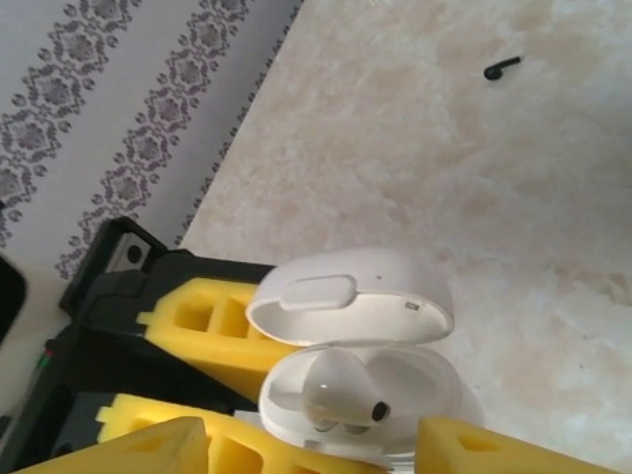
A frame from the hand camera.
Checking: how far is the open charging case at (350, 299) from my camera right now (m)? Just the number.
0.099
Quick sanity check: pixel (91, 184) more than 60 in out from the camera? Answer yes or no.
No
